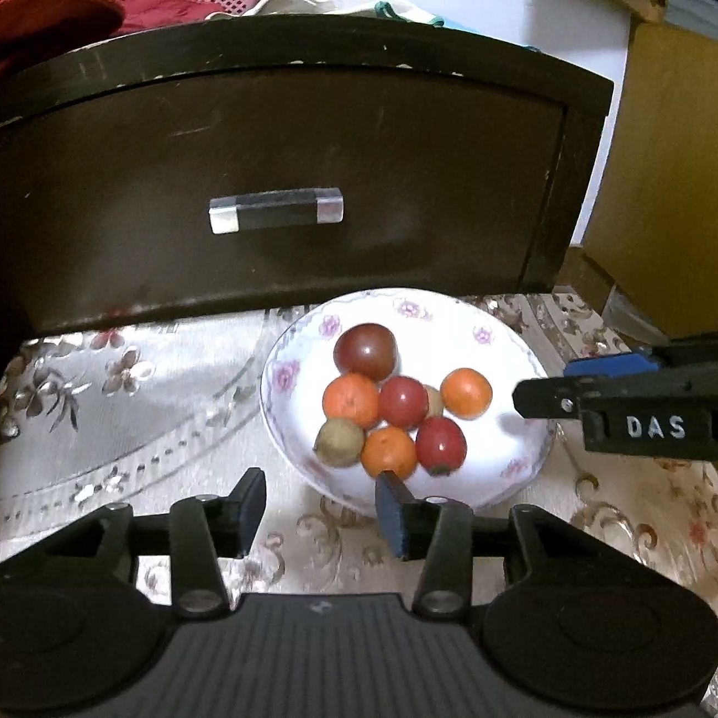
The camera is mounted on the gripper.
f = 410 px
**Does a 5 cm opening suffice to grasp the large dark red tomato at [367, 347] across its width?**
Yes

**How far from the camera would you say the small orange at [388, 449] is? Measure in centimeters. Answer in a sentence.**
The estimated depth of the small orange at [388, 449] from the camera is 21.1 cm.

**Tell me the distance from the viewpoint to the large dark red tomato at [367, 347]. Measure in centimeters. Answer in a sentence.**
From where the picture was taken, the large dark red tomato at [367, 347] is about 24.6 cm away.

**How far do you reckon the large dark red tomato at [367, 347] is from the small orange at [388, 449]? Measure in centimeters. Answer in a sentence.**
As the crow flies, the large dark red tomato at [367, 347] to the small orange at [388, 449] is 6.7 cm.

